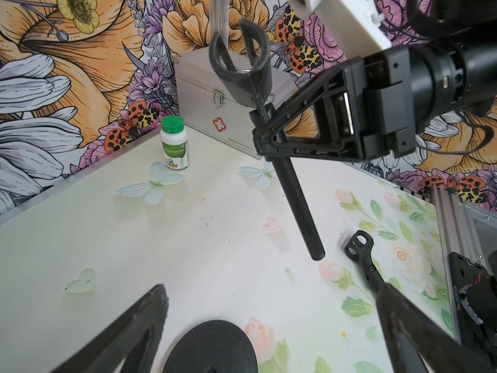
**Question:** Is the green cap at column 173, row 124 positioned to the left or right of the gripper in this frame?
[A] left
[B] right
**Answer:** A

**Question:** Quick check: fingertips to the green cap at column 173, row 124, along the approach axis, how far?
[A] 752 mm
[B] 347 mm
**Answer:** B

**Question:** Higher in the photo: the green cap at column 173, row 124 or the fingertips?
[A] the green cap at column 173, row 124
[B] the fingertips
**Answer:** A

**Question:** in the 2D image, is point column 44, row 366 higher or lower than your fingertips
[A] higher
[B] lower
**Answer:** B

